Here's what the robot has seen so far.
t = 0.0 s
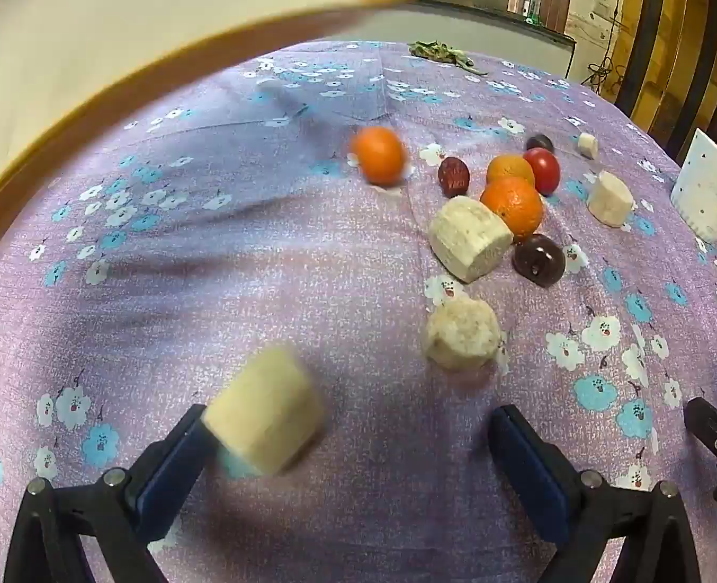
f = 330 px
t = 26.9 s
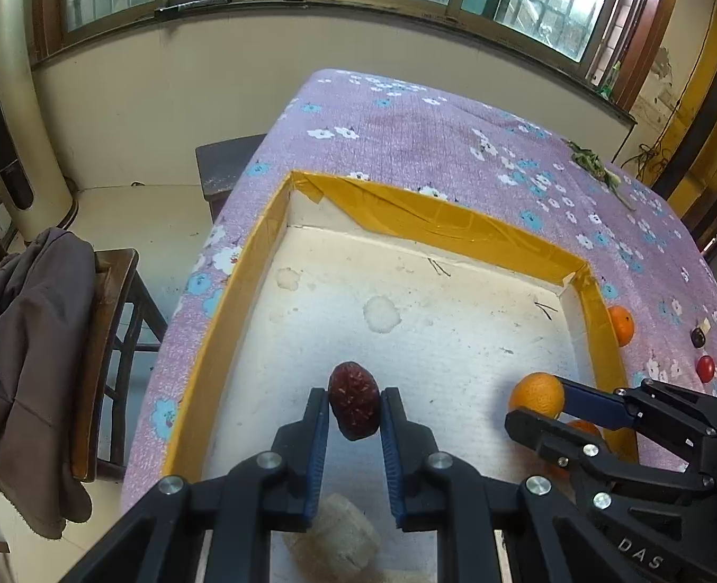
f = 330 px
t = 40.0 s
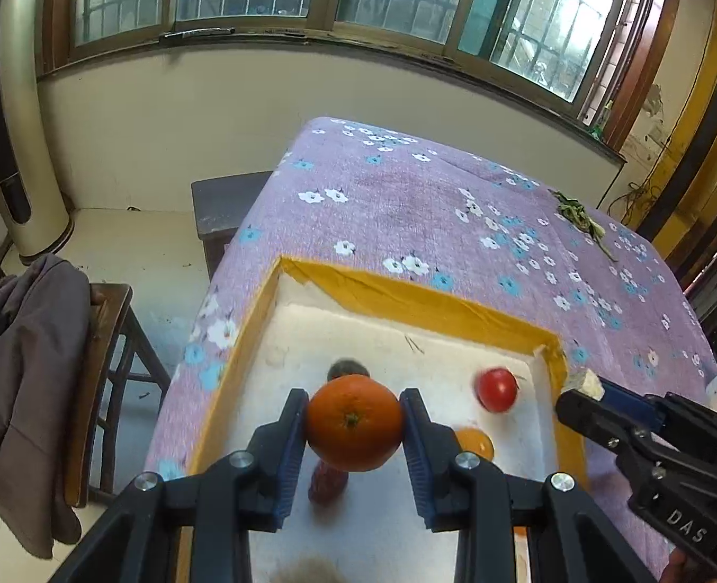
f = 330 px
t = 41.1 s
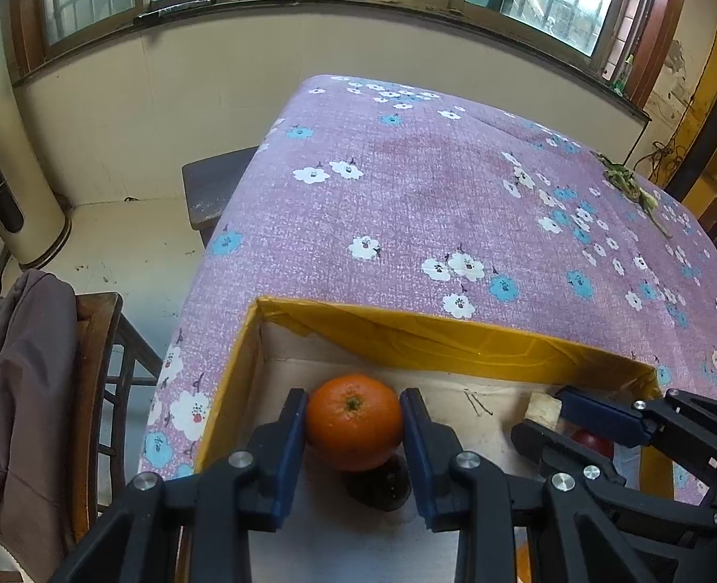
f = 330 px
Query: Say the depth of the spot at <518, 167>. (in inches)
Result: 11.5 inches
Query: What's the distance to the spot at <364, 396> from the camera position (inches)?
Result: 4.2 inches
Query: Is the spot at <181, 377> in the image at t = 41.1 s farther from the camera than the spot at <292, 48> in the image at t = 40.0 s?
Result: No
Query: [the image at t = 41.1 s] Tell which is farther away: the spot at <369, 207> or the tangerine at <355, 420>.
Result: The spot at <369, 207>
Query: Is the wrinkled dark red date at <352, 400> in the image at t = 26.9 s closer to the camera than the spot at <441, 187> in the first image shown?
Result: Yes
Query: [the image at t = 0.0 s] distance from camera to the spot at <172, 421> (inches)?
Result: 4.1 inches
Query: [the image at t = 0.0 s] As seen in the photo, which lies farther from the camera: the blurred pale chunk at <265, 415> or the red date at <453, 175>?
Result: The red date
